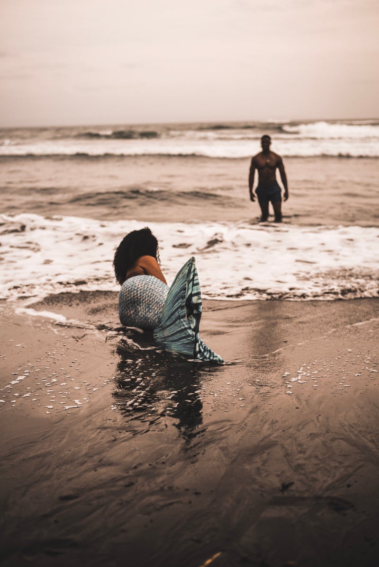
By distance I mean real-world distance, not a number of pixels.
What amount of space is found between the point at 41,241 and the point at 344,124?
3984cm

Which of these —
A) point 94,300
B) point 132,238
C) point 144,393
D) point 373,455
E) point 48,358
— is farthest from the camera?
point 94,300

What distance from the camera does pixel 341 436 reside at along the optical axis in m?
2.31

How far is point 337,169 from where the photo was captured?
18.1 metres

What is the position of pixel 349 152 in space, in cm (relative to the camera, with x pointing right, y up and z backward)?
(819, 671, -2298)

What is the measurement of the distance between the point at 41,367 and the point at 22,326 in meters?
1.03

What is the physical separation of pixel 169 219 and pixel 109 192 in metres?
4.15

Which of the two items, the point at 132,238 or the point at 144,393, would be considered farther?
the point at 132,238

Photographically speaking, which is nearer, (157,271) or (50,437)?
(50,437)

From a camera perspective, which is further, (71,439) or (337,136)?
(337,136)

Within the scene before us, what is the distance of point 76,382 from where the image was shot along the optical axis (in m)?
2.98

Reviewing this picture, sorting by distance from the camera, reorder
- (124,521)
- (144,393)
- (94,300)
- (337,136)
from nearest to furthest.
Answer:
1. (124,521)
2. (144,393)
3. (94,300)
4. (337,136)

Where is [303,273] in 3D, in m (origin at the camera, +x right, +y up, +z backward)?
(1.47, 0.13, -5.80)

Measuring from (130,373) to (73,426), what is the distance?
0.74m

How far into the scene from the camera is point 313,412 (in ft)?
8.35

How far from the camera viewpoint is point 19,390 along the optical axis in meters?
2.85

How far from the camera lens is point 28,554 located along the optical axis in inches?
63.1

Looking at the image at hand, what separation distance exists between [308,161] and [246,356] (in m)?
19.5

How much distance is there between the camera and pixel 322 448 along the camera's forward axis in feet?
7.22

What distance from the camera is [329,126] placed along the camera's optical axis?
1476 inches

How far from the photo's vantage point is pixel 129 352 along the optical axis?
11.5ft

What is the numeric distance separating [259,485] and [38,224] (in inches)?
307

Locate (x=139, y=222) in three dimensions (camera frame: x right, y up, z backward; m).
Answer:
(-1.04, 1.27, -9.34)
